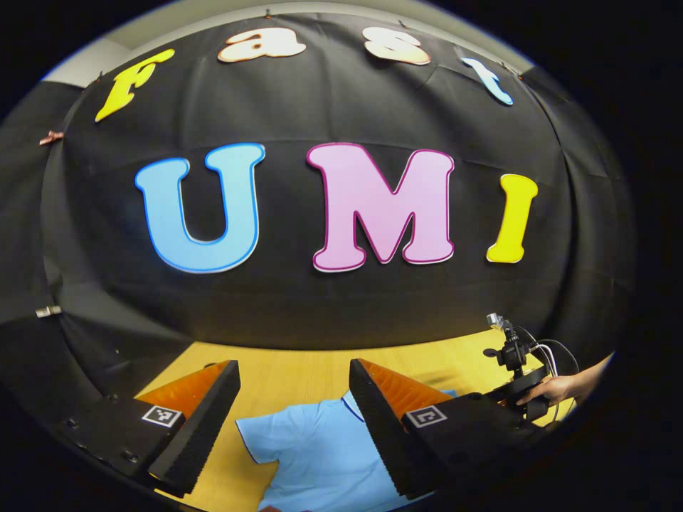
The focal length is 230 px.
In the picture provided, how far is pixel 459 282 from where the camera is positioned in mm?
544

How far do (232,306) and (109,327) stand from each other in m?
0.514

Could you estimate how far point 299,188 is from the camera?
41.8cm

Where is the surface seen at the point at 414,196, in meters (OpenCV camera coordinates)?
(0.162, -0.142, 0.454)

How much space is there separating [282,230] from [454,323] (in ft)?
1.915

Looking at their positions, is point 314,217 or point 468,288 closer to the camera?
point 314,217

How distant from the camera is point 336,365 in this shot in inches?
21.25

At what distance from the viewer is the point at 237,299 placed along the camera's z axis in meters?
0.477

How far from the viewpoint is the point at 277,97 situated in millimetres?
359

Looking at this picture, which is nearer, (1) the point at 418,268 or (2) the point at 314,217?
(2) the point at 314,217

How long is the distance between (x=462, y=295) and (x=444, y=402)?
573 mm

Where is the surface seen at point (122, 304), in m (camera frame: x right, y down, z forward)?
(-0.637, 0.167, 0.414)

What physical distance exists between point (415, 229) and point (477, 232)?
19.1 centimetres

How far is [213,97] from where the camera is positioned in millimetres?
322

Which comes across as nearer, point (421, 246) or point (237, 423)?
point (237, 423)

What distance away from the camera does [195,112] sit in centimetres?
32.0

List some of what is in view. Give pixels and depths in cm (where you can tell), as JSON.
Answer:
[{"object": "sleeve", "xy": [260, 434]}, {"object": "tabletop", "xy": [297, 370], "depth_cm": 51.4}, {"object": "shirt", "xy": [325, 454]}]

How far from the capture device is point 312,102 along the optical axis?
376 mm
